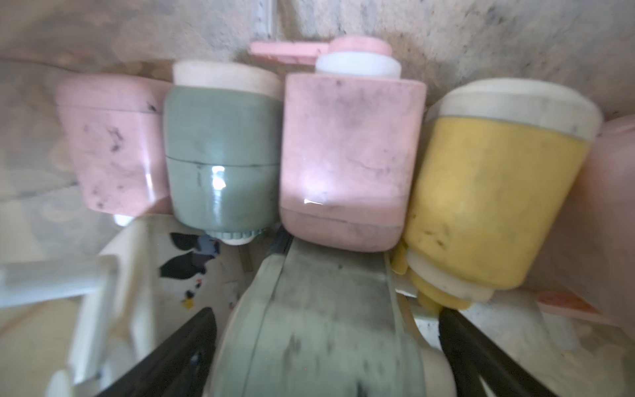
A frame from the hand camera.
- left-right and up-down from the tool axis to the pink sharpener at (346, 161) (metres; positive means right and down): 0.009, -0.062
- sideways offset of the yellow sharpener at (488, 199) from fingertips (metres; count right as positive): 0.055
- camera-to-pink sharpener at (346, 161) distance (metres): 0.080
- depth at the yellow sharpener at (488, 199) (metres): 0.073
